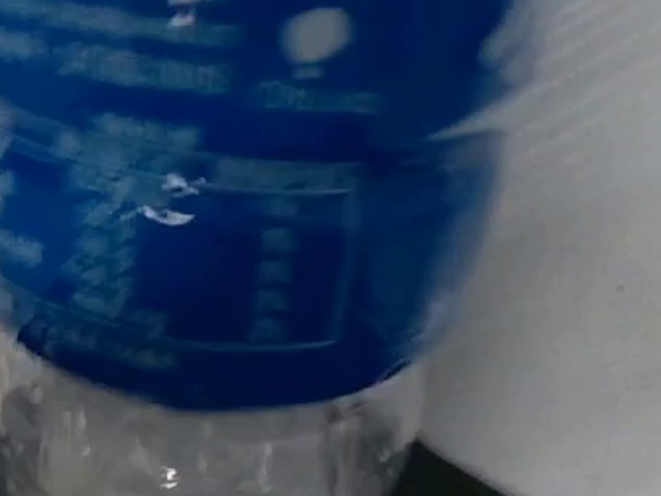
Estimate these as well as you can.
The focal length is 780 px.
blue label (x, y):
(x=191, y=231)
